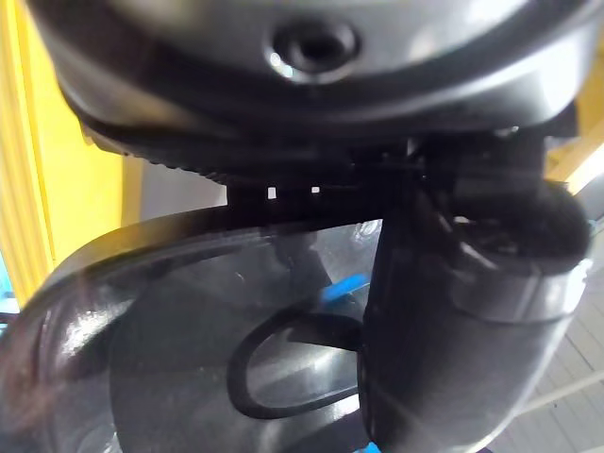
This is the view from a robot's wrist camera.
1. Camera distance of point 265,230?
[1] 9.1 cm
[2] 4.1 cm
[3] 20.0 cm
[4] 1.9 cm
[1] 9.1 cm
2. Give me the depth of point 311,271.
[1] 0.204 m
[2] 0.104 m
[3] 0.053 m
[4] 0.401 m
[2] 0.104 m
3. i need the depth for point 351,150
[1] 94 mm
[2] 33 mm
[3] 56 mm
[3] 56 mm
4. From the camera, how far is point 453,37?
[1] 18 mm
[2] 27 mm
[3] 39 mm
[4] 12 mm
[3] 39 mm
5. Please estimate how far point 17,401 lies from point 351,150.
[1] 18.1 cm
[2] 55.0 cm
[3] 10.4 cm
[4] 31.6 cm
[3] 10.4 cm
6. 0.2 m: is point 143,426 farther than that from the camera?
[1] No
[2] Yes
[1] No
